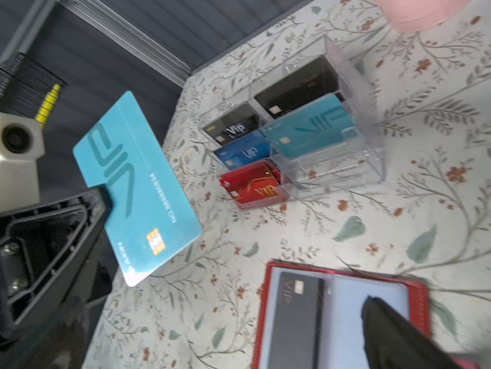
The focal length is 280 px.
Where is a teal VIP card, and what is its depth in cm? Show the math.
Location: (139, 187)
Edge pixels: (96, 123), (167, 260)
Size in pixels = sqrt((167 - 96)^2 + (260 - 123)^2) = 154 px
Actual size ≈ 8.6 cm
Depth = focal length * actual size / size in pixels = 280 * 8.6 / 154 = 15.6 cm
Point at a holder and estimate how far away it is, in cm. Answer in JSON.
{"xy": [347, 342], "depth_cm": 22.6}
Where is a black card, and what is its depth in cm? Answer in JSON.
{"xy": [295, 329], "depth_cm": 26.3}
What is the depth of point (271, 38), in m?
0.535
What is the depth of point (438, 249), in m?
0.212
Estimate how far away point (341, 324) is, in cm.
23.4
